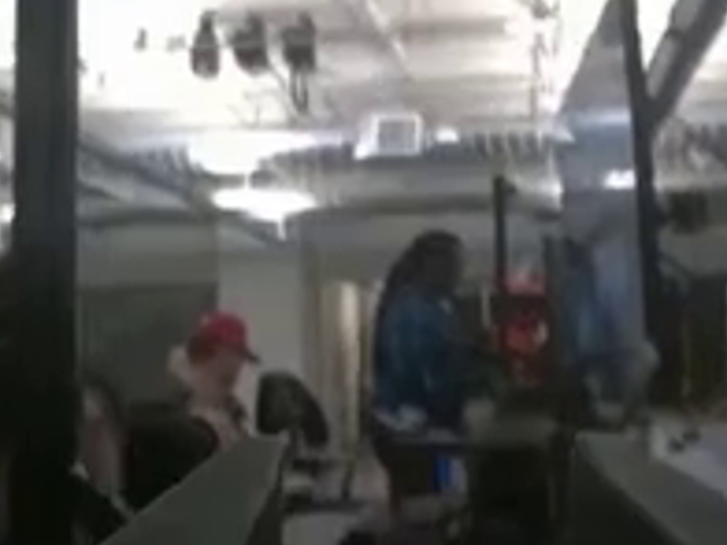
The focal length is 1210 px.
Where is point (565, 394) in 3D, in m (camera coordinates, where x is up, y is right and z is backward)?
(-0.069, 0.114, -0.690)

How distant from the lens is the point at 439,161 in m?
4.636

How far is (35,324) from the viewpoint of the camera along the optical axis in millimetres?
806

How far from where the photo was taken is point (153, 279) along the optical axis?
4444 millimetres

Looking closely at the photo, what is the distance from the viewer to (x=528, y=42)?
4614 millimetres

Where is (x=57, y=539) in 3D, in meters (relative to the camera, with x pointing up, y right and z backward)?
(-0.179, -0.206, -0.802)

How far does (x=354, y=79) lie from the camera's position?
180.13 inches

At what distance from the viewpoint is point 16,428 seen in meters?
0.803

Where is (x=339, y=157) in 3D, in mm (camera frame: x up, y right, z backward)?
(436, -97, -4586)

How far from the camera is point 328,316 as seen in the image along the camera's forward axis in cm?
452.2

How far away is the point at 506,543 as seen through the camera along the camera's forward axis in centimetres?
64.4

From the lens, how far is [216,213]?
4.526m
